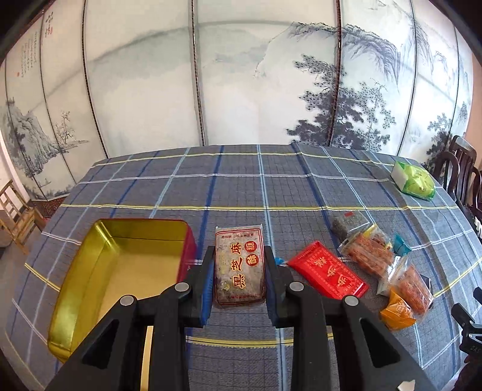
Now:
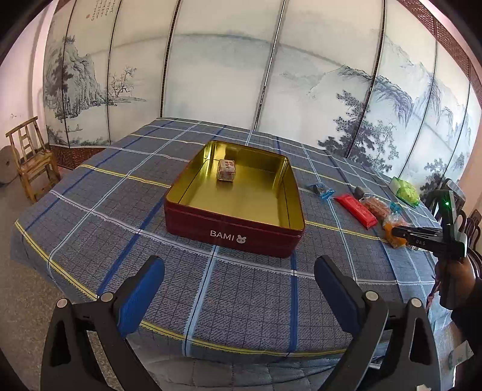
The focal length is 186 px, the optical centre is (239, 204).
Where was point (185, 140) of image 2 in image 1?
[100, 202]
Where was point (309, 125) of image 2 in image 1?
[269, 114]
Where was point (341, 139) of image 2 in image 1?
[316, 119]
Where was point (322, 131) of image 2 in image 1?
[288, 116]
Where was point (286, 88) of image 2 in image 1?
[224, 76]
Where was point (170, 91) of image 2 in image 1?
[103, 125]
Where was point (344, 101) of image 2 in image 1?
[307, 69]
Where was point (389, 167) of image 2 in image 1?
[387, 138]
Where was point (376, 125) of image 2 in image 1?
[359, 90]
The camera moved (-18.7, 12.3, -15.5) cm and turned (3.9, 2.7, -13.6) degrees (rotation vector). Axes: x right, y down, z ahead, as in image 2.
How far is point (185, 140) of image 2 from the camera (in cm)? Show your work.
Match in image 1: (100, 202)
Lens distortion: too large to triangulate
Estimated depth ≈ 49.7 cm
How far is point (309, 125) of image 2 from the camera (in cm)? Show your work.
Match in image 1: (269, 114)
Lens distortion: too large to triangulate
Estimated depth ≈ 78.8 cm
